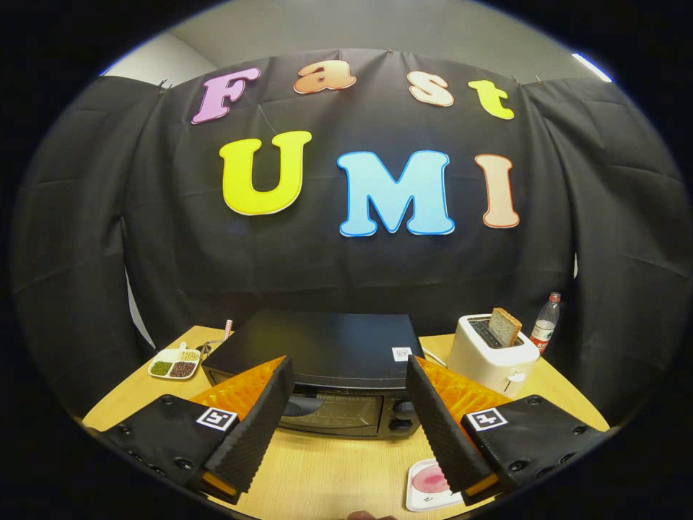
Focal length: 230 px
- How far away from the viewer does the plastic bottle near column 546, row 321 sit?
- About 41.9 centimetres.
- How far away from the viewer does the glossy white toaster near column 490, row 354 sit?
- About 30.4 centimetres.
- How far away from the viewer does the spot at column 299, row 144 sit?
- About 63.3 centimetres.
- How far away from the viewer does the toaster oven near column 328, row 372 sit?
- About 26.5 centimetres.
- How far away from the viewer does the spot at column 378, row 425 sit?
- About 23.7 centimetres.
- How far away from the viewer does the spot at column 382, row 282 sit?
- About 70.0 centimetres.
